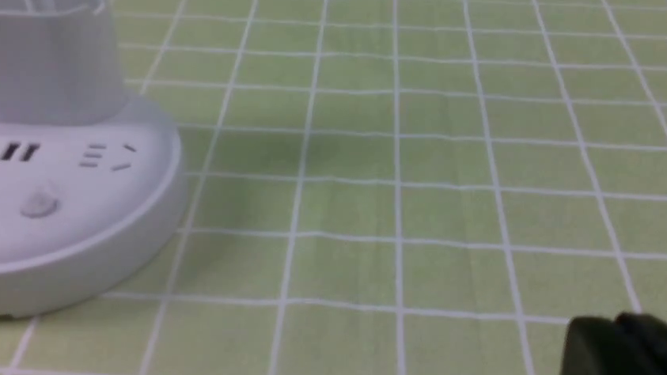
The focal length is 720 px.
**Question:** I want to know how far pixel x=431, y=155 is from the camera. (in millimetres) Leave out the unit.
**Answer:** 366

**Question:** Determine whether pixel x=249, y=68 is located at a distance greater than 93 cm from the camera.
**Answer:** nope

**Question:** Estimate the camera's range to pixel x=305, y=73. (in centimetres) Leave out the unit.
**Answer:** 42.2

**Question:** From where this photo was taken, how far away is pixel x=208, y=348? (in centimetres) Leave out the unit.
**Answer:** 27.7

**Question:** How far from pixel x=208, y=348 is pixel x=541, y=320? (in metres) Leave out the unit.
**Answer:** 0.132

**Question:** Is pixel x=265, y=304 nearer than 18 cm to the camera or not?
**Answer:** nope

